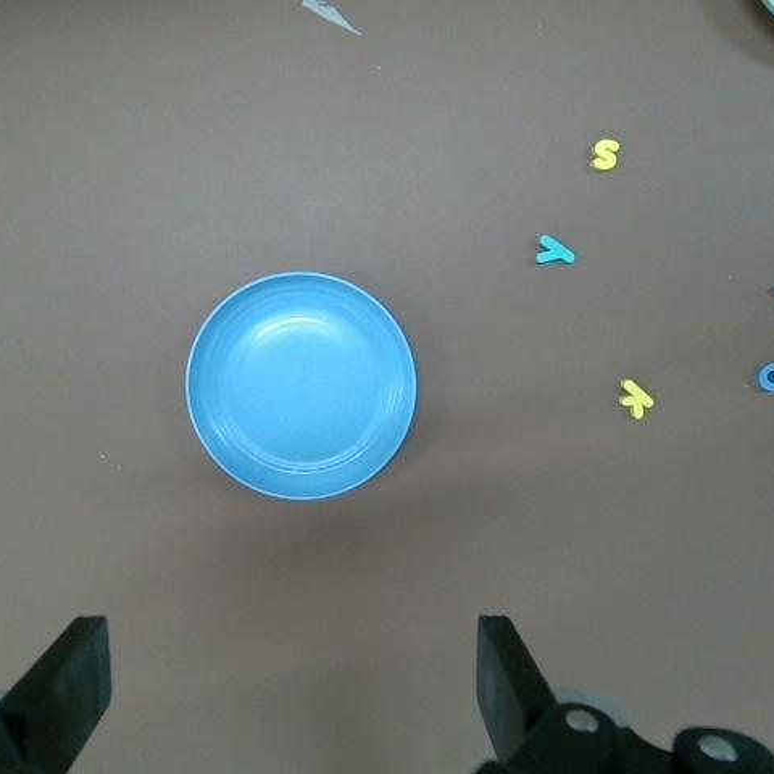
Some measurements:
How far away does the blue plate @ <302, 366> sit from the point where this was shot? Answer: 0.550 meters
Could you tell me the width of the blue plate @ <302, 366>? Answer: 0.196 meters
